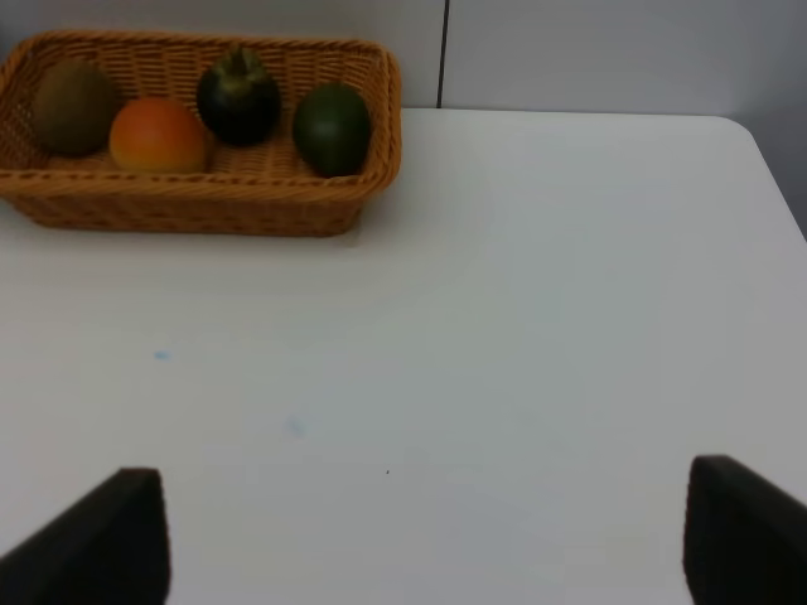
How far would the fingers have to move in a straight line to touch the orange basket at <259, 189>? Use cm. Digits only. 39.2
